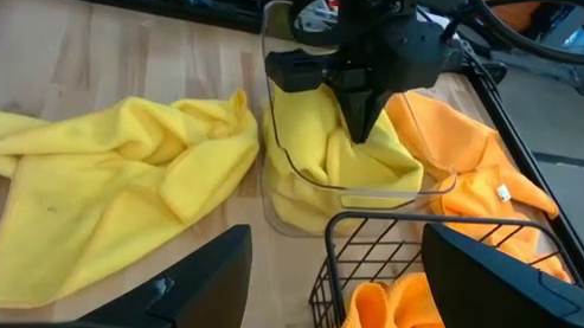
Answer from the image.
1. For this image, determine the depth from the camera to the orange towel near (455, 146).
About 49.1 centimeters.
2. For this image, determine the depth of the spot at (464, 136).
About 49.6 centimeters.
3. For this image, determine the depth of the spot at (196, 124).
About 39.7 centimeters.
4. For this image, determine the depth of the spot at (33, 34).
About 44.0 centimeters.
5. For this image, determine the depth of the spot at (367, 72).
About 33.2 centimeters.
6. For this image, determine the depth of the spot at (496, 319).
About 7.1 centimeters.
